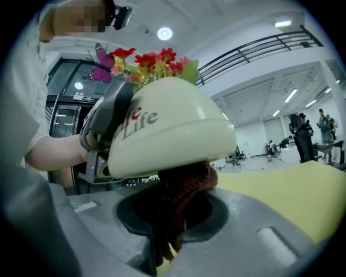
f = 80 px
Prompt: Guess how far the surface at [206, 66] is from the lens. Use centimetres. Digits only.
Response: 209

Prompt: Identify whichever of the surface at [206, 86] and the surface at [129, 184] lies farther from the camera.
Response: surface at [206, 86]

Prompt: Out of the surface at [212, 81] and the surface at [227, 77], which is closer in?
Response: surface at [227, 77]

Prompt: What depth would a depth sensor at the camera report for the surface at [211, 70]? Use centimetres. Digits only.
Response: 200

